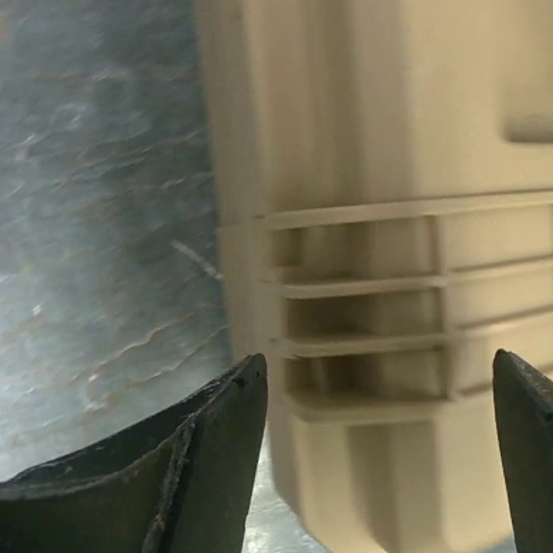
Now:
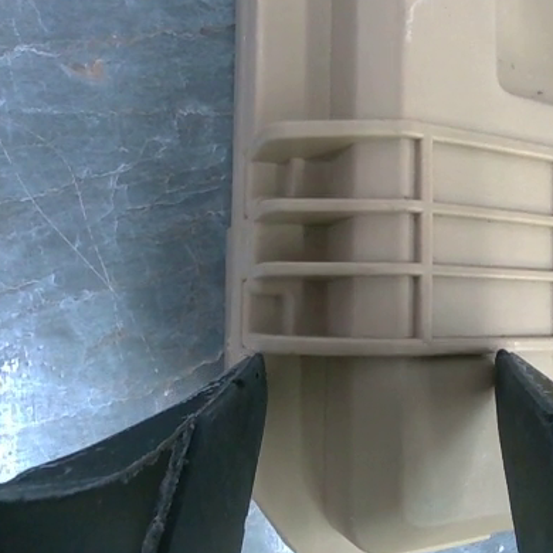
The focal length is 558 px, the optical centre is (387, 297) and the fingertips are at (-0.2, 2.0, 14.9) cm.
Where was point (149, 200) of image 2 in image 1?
[64, 175]
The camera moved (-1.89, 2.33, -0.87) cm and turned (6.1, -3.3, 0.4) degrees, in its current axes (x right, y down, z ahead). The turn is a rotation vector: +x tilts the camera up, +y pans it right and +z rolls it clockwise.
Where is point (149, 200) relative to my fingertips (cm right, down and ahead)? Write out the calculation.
In image 1: (64, 175)
Lens distortion: small
With the camera's turn undone = (64, 175) rotated by (-6.1, 3.3, -0.4) degrees = (110, 241)
Shift in y = 241 − 200 = 41 px
Pixels from centre = 241 − 297 = -56 px
Depth = (focal length × move down − pixels from centre × move ahead) / shift = (558 × 2.33 − (-56) × (-0.87)) / 41 = (1300.14 − 48.72) / 41 = 1251.42 / 41 = 30.5 cm
Right of the camera = (x − centre x) × depth / focal length = (149 − 387) × 30.5 / 558 = -13.0 cm
Down from the camera = (y − centre y) × depth / focal length = (200 − 297) × 30.5 / 558 = -5.3 cm
Offset = (right, down, depth) − fingertips = (-13.0, -5.3, 30.5) − (-0.2, 2.0, 14.9) = (-12.8, -7.3, 15.6) cm
Between the fingers? no
